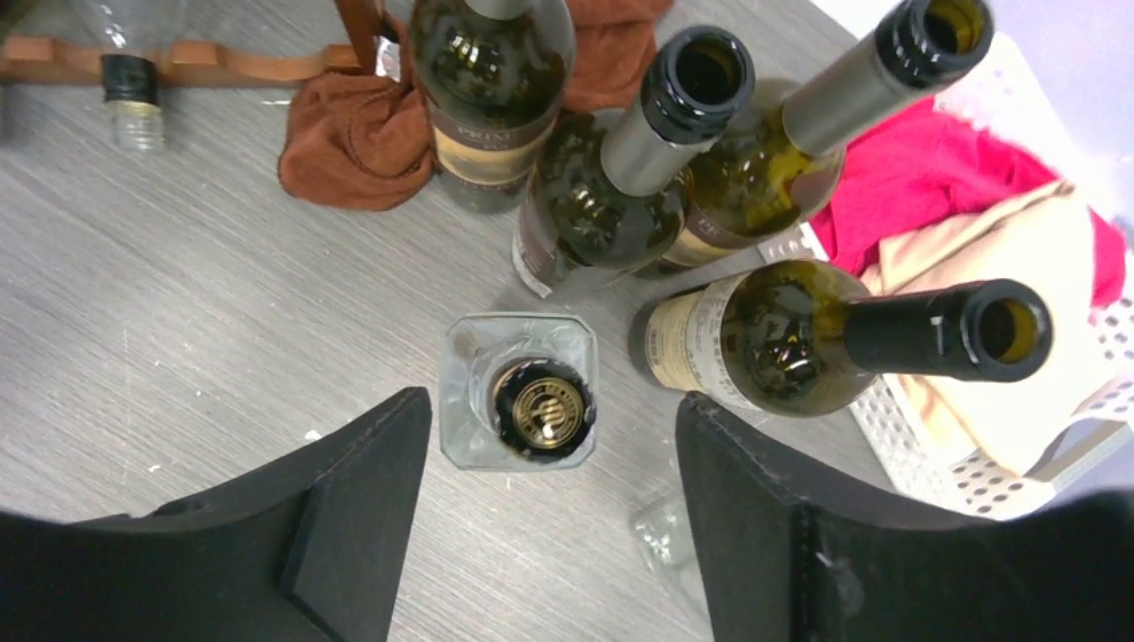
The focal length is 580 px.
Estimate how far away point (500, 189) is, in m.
0.359
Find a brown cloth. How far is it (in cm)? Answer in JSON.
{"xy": [356, 159], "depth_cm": 39.3}
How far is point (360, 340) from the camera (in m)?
0.417
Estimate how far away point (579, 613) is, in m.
0.430
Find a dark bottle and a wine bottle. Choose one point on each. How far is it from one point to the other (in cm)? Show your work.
Dark bottle: at (777, 340), depth: about 24.1 cm
Wine bottle: at (607, 197), depth: about 22.9 cm
Gap in the image plane: about 9.2 cm
Depth gap = 24.1 - 22.9 = 1.2 cm
Total distance = sqrt(gap in the image plane^2 + depth gap^2) = sqrt(9.2^2 + 1.2^2) = 9.3 cm
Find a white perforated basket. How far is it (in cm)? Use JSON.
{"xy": [998, 99], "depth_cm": 41.0}
